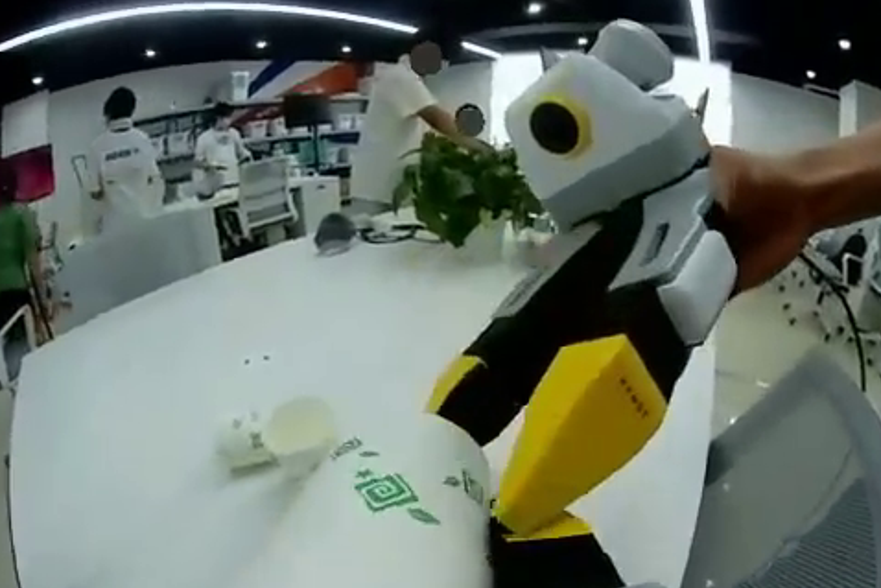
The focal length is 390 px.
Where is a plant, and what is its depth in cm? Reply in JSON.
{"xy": [459, 188], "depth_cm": 79.4}
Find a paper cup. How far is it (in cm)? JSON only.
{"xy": [419, 500], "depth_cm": 7.3}
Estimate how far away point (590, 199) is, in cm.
16.1
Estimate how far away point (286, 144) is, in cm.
467.3
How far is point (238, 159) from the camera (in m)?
3.30
